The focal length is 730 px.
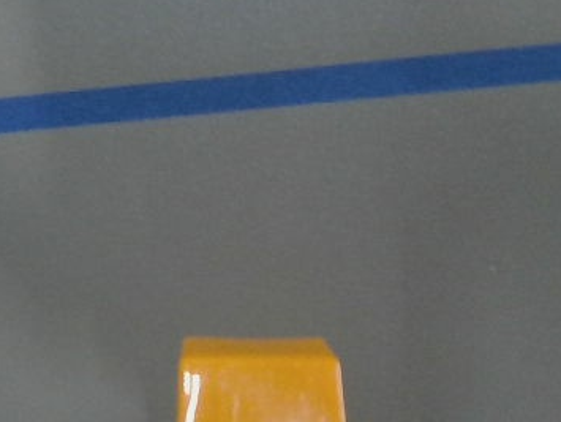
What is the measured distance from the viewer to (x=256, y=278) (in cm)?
20.3

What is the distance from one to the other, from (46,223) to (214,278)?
1.95 inches

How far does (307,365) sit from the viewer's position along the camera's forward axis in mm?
150

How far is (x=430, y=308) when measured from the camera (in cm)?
20.4

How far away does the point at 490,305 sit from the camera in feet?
0.672

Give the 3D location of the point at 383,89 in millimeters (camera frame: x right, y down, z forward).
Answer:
(28, -33, 201)

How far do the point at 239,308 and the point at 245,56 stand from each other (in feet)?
0.229

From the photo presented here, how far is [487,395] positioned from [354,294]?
1.72 inches

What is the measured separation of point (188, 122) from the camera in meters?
0.200

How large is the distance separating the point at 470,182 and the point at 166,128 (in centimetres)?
8.3

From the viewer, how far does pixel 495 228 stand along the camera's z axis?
20.4 centimetres

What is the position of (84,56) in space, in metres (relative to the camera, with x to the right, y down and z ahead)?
(-0.055, -0.043, 0.198)

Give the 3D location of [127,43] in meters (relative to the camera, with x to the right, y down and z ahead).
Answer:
(-0.043, -0.047, 0.198)

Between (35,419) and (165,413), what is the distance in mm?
37

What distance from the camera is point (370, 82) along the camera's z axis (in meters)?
0.201

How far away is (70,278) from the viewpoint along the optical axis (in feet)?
0.659

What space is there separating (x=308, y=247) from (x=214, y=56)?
0.059m

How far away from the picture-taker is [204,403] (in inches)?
5.76
